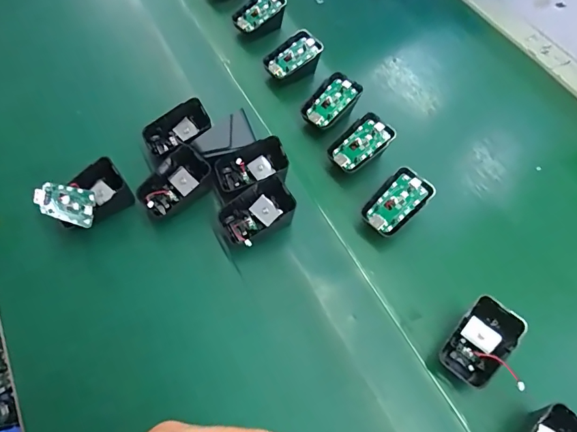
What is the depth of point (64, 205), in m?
0.365
